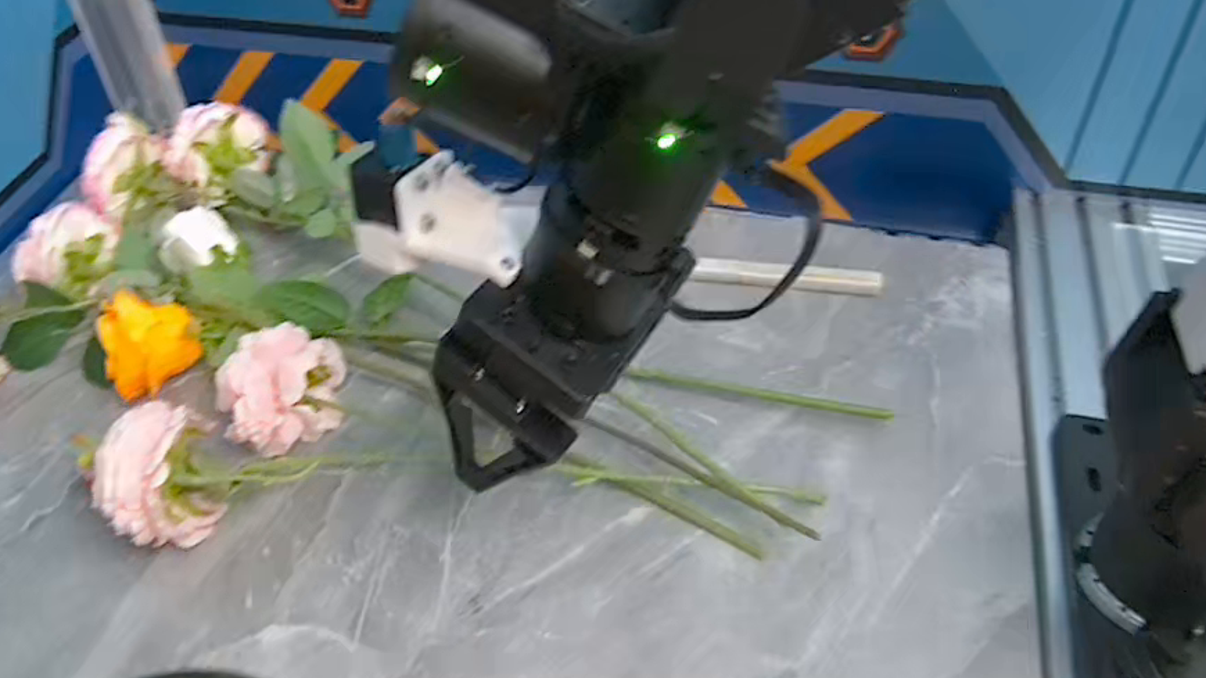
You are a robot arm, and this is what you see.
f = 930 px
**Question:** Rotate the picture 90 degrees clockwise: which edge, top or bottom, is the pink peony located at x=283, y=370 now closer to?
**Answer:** top

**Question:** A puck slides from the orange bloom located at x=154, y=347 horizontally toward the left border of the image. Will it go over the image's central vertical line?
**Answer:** no

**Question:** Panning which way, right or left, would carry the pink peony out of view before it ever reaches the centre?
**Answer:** right

